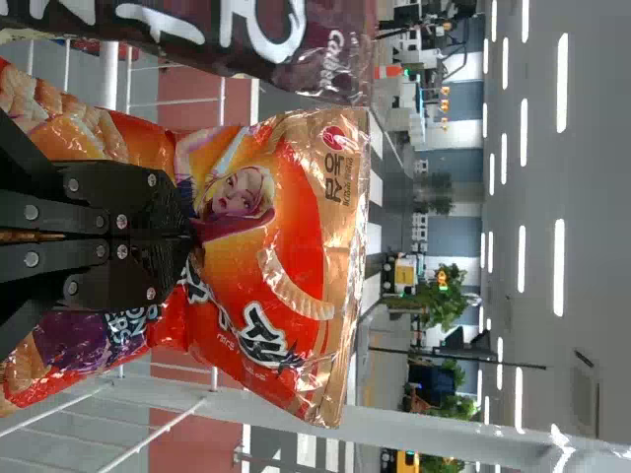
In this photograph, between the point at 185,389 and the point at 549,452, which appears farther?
the point at 185,389

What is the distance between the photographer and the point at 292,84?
0.747ft

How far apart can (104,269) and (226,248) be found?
38 millimetres

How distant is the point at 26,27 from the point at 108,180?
0.137 meters

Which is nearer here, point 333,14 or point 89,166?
point 89,166

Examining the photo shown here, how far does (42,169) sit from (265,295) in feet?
0.243

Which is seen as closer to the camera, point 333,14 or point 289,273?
point 289,273

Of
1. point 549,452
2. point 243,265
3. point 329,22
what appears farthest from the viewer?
point 329,22

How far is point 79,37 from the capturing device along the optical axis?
20.3 cm

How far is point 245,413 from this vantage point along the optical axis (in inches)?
9.33

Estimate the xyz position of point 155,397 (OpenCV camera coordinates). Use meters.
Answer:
(-0.107, 0.107, 0.252)

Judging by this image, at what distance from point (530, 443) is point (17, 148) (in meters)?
0.245

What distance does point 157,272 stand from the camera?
139mm

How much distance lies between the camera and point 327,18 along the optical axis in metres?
0.226

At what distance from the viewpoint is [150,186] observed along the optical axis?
0.138 metres

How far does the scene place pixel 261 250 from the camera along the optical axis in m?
0.133

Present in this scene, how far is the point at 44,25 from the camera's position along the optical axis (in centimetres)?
19.1

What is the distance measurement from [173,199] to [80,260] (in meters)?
0.047

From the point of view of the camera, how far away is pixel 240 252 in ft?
0.439

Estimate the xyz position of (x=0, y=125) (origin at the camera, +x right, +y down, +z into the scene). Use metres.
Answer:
(-0.075, -0.026, 0.091)

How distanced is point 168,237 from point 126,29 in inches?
4.81

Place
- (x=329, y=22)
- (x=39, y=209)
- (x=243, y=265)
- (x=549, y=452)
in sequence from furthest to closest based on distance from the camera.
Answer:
1. (x=329, y=22)
2. (x=549, y=452)
3. (x=243, y=265)
4. (x=39, y=209)

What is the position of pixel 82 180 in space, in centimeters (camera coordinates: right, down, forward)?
(-6.9, -1.6, 11.3)
